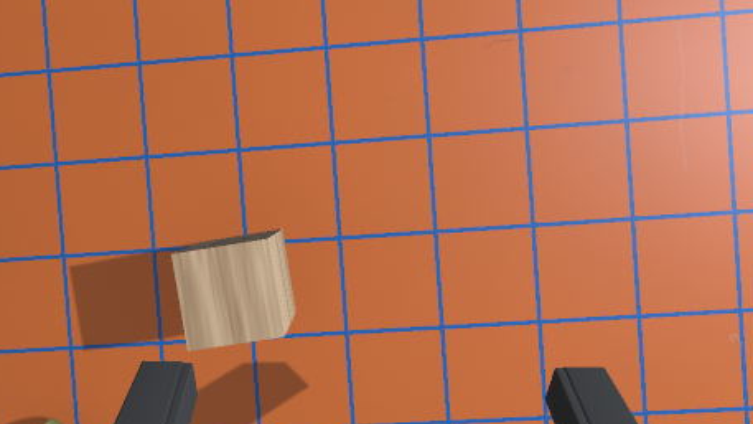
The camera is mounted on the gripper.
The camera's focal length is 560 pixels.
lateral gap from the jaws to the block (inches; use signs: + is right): -1.4
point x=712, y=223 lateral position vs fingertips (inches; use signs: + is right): +4.1
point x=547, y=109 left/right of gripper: right
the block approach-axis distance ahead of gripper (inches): 1.2
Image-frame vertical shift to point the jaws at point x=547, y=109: up
